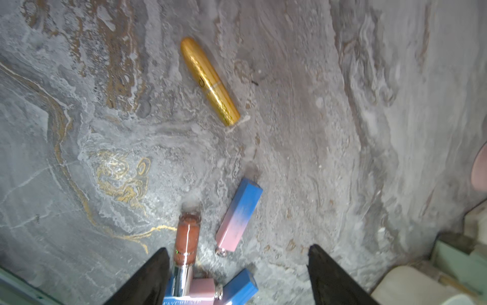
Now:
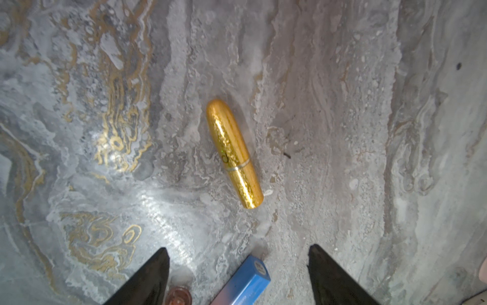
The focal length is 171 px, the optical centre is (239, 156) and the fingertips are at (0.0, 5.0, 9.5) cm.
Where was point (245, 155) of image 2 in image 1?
[216, 78]
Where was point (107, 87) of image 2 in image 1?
[107, 45]
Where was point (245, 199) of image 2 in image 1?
[223, 115]
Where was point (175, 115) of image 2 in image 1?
[159, 61]
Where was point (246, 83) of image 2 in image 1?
[208, 27]
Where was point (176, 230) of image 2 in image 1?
[178, 159]
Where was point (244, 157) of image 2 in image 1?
[215, 79]
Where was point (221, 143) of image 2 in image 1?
[195, 69]
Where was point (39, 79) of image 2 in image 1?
[59, 47]
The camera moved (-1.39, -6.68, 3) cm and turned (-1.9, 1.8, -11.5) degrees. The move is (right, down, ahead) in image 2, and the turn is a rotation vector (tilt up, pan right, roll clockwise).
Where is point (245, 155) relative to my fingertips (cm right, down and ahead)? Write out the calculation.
Same point in image 1: (216, 78)
Lens distortion: small, but non-square pixels can throw off triangulation
Estimated depth ≈ 10.8 cm
Right of the camera = (x − centre x) × depth ÷ focal length = (245 − 239) × 10.8 ÷ 171 = 0.4 cm
Down from the camera = (y − centre y) × depth ÷ focal length = (155 − 156) × 10.8 ÷ 171 = -0.1 cm
Offset = (right, down, depth) − fingertips = (0.4, -0.1, 10.8) − (0.0, 5.0, 9.5) = (0.4, -5.1, 1.3) cm
Would closing now pinch that exact spot? no
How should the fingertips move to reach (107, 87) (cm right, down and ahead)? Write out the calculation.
Same point in image 1: (107, 45)
Lens distortion: small
Corrected for the turn = (107, 45) rotated by (1.9, -1.8, 11.5) degrees = (122, 8)
Shift in y = 8 − 87 = -79 px
Pixels from centre = 8 − 156 = -148 px
Depth = (focal length × move down − pixels from centre × move ahead) ÷ shift = (171 × (-6.68) − (-148) × 3) ÷ (-79) = (-1142.28 − (-444)) ÷ (-79) = -698.28 ÷ (-79) = 8.8 cm
Right of the camera ≈ -6.8 cm
Down from the camera ≈ -3.3 cm
Offset = (right, down, depth) − fingertips = (-6.8, -3.3, 8.8) − (0.0, 5.0, 9.5) = (-6.8, -8.3, -0.7) cm
Would closing now pinch that exact spot? no
